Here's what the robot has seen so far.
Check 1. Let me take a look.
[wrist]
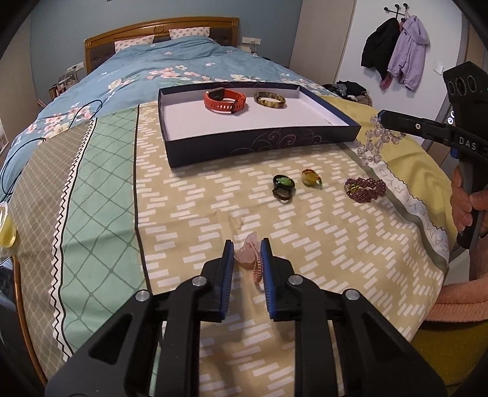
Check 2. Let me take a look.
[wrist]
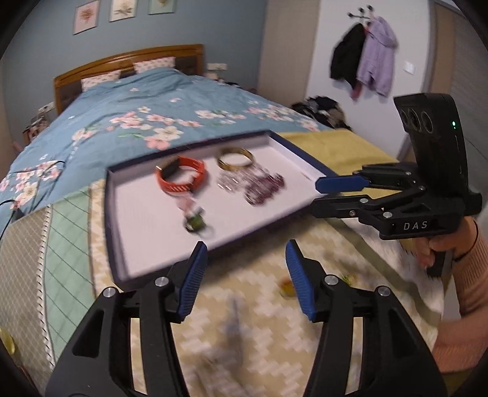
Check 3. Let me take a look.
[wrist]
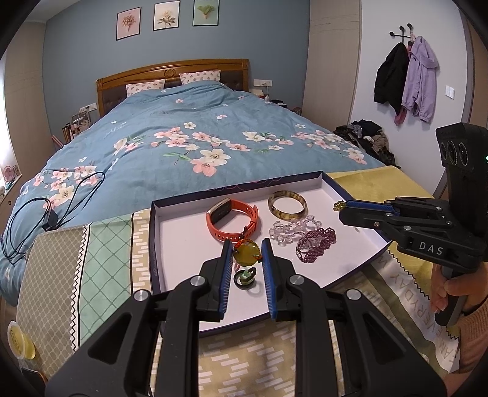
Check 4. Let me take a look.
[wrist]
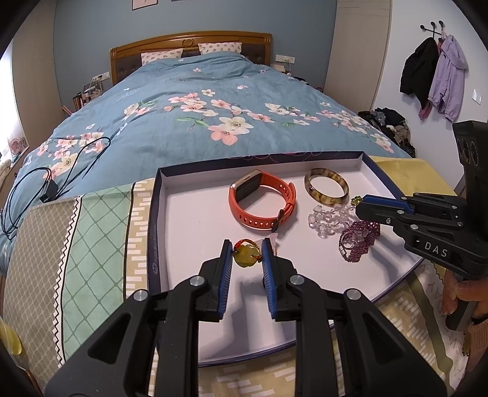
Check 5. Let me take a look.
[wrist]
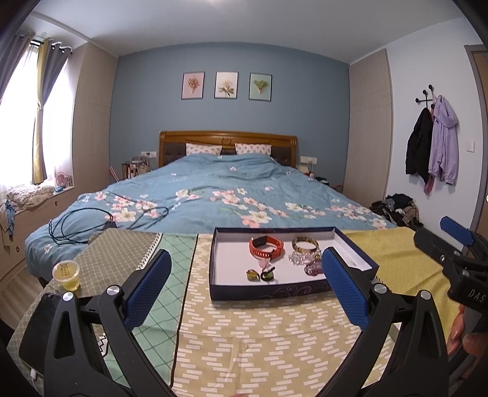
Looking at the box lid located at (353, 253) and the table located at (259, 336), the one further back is the box lid.
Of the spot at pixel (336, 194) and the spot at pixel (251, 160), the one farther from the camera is the spot at pixel (251, 160).
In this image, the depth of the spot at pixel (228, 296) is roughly 24cm.
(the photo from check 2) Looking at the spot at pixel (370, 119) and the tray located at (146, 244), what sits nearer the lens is the tray located at (146, 244).
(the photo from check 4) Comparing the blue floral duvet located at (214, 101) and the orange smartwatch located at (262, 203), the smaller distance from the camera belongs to the orange smartwatch.
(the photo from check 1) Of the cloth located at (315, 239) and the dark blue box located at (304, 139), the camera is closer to the cloth.
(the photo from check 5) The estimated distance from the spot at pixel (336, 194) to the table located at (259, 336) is 125cm.
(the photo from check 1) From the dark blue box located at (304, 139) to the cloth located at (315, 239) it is 14cm.
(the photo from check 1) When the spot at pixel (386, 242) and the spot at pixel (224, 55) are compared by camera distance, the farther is the spot at pixel (224, 55).
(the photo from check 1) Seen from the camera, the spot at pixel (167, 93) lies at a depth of 27cm.
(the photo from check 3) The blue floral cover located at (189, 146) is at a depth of 57cm.
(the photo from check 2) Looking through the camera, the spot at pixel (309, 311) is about 6cm away.
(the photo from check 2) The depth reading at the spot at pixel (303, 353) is 11cm.
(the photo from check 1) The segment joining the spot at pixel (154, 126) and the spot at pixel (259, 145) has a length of 16cm.
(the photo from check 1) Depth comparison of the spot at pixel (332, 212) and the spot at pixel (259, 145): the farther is the spot at pixel (259, 145).
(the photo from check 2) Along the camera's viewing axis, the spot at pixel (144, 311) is 6cm out.
